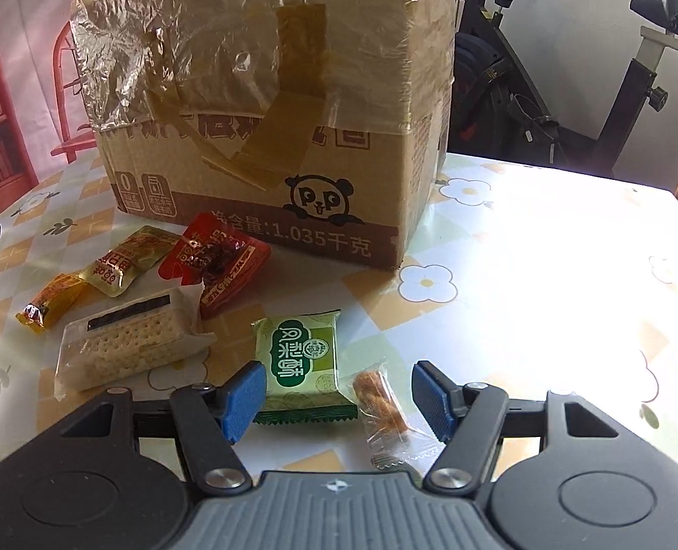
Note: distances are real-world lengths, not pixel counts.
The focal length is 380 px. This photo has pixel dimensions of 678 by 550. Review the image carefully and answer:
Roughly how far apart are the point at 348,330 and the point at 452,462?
0.534 feet

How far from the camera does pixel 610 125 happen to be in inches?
26.65

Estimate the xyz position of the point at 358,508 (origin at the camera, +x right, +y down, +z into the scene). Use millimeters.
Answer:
(3, 34, 49)

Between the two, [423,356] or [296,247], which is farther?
[296,247]

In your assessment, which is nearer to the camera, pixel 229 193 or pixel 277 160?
pixel 277 160

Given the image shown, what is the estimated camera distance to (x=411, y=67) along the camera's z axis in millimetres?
173

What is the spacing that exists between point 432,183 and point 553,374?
0.198 meters

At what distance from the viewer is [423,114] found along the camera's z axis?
8.62 inches

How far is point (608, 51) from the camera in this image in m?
0.784

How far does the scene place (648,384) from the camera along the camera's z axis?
0.550 feet

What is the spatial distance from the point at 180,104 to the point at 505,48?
3.361 feet

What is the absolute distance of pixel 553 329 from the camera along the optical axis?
8.29 inches

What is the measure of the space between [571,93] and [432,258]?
116.0cm

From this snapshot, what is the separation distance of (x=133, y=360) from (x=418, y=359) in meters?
0.161

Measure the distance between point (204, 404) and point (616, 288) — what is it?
281 millimetres

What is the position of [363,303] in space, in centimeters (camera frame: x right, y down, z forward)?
(1.5, 1.8, 23.9)

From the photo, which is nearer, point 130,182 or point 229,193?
point 229,193

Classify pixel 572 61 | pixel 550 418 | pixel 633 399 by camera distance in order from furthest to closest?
pixel 572 61 → pixel 633 399 → pixel 550 418

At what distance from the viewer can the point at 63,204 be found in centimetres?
39.2

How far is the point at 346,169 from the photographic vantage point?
221 mm

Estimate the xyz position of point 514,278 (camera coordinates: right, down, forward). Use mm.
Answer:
(123, 2, 249)

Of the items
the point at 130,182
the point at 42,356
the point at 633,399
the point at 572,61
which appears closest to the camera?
the point at 633,399

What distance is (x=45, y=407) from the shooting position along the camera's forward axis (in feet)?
0.581
